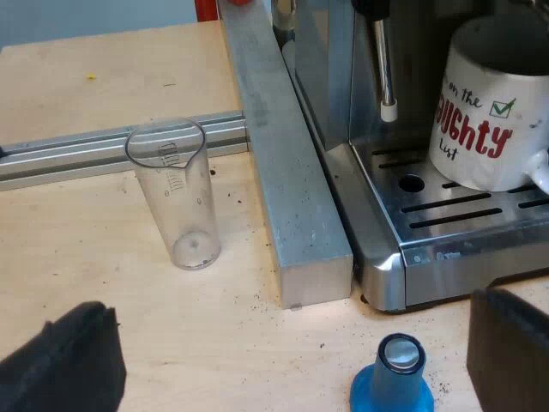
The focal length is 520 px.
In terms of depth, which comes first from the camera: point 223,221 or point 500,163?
point 500,163
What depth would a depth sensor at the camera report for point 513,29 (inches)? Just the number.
13.4
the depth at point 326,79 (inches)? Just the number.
15.2
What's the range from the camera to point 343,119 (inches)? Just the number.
15.9
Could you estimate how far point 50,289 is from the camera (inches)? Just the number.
15.6
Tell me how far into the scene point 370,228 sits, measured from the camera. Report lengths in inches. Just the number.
13.9
